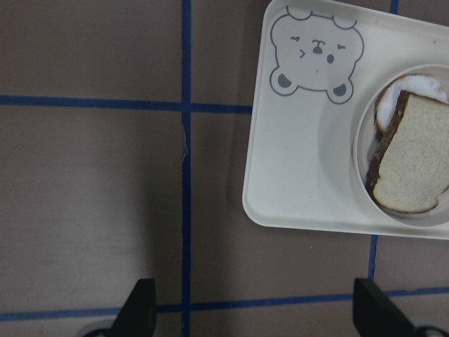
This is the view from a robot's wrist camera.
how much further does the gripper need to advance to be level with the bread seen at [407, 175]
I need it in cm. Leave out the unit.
22.4

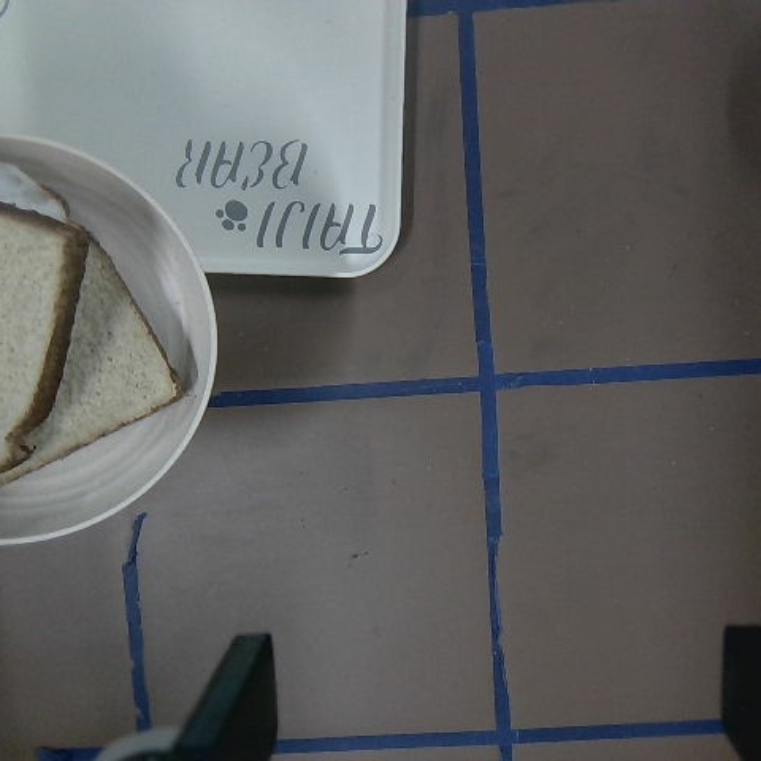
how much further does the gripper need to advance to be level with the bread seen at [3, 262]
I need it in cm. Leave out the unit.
17.6

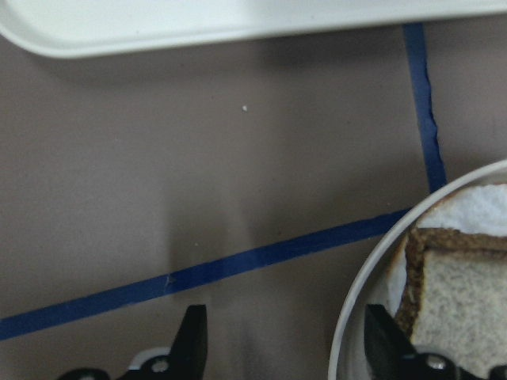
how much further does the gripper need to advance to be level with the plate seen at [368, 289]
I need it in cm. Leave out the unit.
1.3

